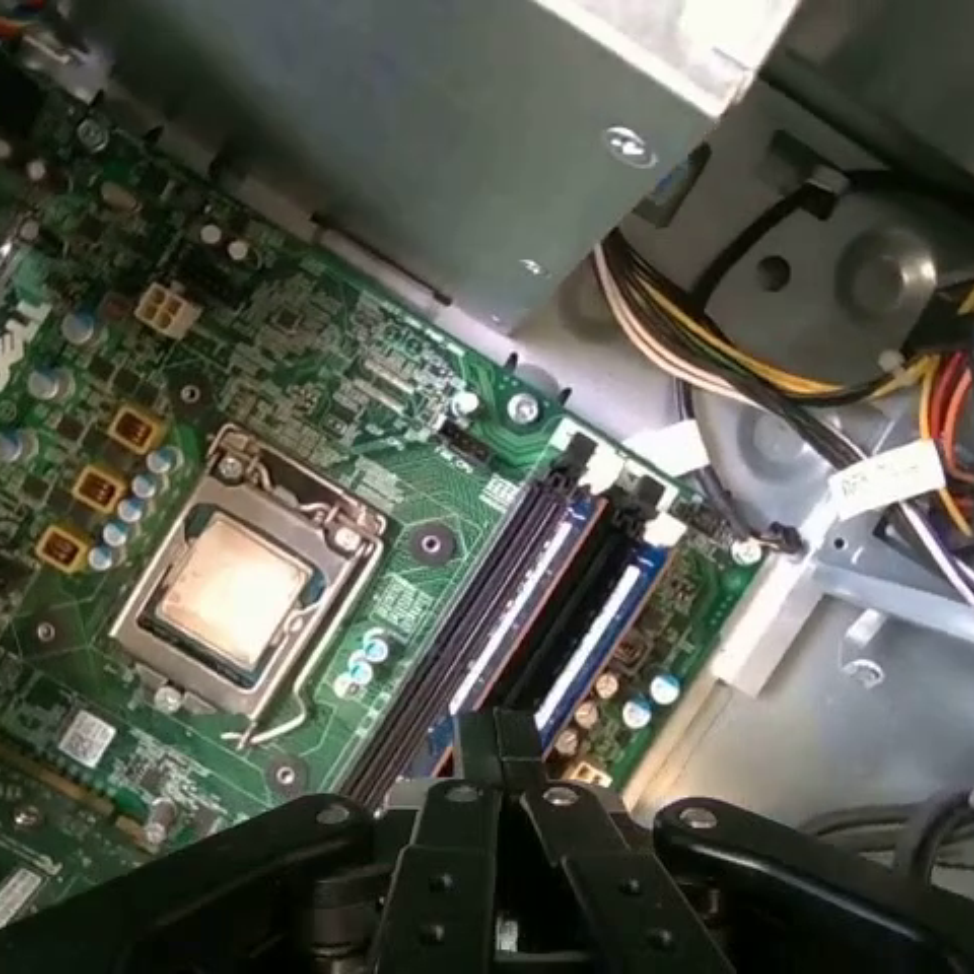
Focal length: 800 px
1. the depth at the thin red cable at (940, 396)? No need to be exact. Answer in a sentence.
The camera sees the thin red cable at (940, 396) at a depth of 181 millimetres.
